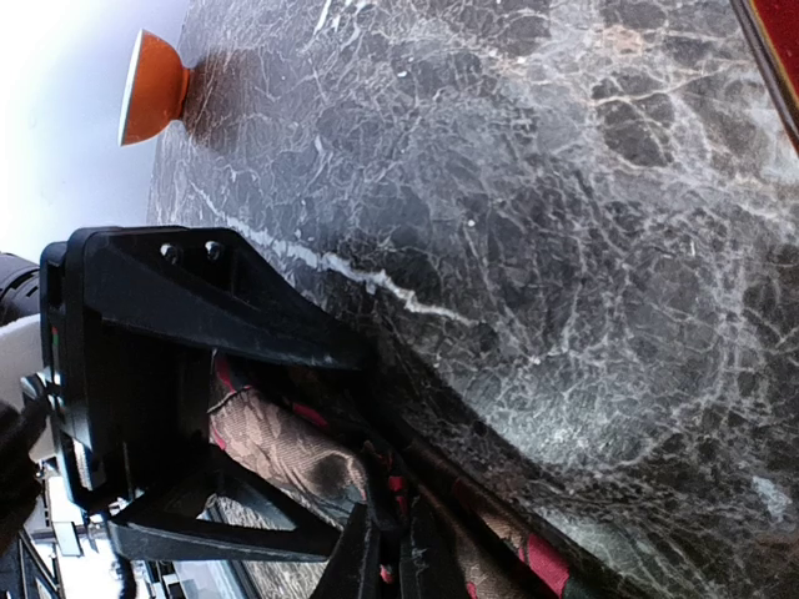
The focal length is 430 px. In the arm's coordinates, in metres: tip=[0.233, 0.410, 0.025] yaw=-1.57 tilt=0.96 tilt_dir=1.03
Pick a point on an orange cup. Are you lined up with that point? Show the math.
Orange cup: pixel (150, 89)
Spot straight below the gripper: (433, 498)
Gap right in the picture ≈ -0.293 m
Gap up in the picture ≈ 0.236 m
Picture right, in the arm's axes = (cos(yaw), sin(yaw)) = (cos(-1.57), sin(-1.57)) = (0.001, -1.000)
Picture up, in the arm's axes = (-sin(yaw), cos(yaw)) = (1.000, 0.001)
Move = gap right × picture right + gap up × picture up = -0.293 × (0.001, -1.000) + 0.236 × (1.000, 0.001) = (0.236, 0.293) m
New position = tip + move = (0.233, 0.410) + (0.236, 0.293) = (0.469, 0.703) m
Distance to move = √(0.236² + 0.293²) = 0.376 m
Lined up (within 0.02 m)? 0.376 ≥ 0.02, so no
